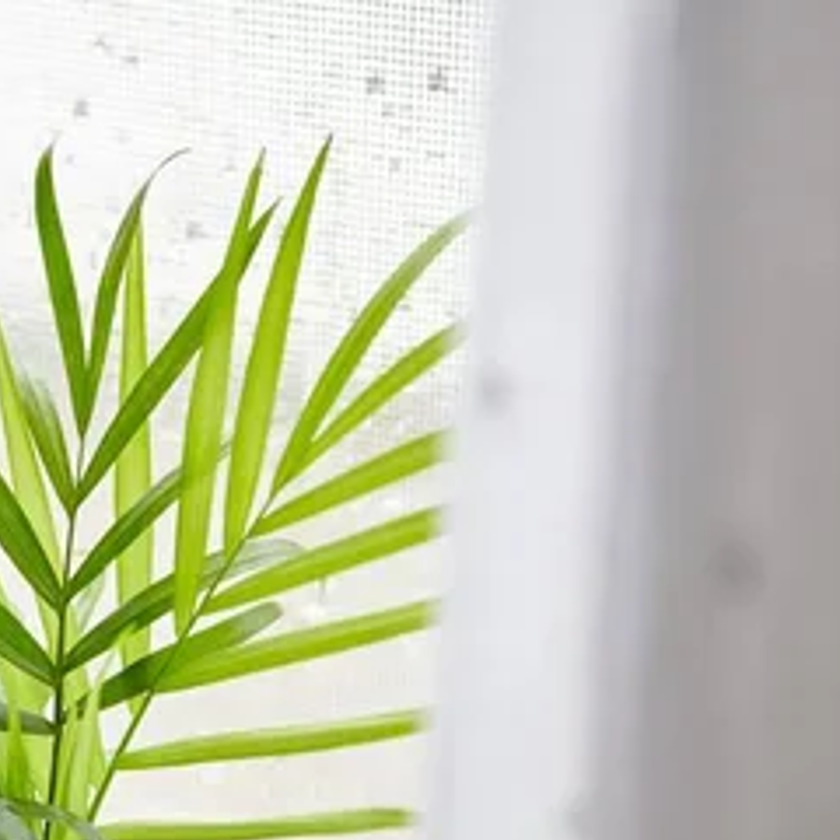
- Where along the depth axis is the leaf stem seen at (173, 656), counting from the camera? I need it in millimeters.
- about 1170 millimeters
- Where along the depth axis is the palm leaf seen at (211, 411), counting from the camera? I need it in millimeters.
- about 1154 millimeters
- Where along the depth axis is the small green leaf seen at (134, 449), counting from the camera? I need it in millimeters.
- about 1196 millimeters
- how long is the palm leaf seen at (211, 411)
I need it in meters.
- about 0.121 meters
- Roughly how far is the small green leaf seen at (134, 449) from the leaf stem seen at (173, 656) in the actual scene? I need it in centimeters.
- about 6.2 centimeters
